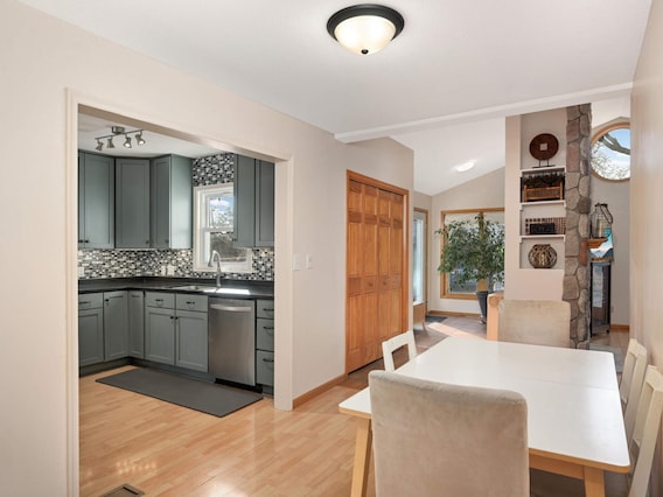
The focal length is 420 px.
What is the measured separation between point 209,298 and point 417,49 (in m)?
2.95

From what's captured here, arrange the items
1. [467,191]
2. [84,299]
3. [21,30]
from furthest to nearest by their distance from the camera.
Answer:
[467,191] > [84,299] > [21,30]

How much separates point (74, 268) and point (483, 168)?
729cm

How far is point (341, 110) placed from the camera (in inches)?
130

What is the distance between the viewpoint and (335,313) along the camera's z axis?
4.06 m

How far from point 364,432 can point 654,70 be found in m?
2.00

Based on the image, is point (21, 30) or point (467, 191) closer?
point (21, 30)

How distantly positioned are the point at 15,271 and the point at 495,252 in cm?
692

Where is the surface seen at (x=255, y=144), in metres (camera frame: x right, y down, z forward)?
(-0.56, -0.77, 3.12)

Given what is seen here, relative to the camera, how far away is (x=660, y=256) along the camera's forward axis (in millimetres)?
1725

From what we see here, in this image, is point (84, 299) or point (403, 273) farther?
point (403, 273)

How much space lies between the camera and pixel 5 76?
1.81 meters

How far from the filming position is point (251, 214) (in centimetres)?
427

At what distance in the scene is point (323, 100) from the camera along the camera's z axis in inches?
122

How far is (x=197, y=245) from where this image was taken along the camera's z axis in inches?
207

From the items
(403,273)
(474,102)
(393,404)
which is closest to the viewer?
(393,404)

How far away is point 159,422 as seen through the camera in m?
3.21

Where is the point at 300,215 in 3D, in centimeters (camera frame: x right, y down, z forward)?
(-26, -28, 357)

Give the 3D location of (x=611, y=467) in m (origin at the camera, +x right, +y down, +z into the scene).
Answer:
(0.77, 0.60, 1.15)

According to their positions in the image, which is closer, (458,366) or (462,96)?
(458,366)

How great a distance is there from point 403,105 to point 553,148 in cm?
242

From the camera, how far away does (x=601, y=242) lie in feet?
15.5

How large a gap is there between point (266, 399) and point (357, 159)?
2.51 m
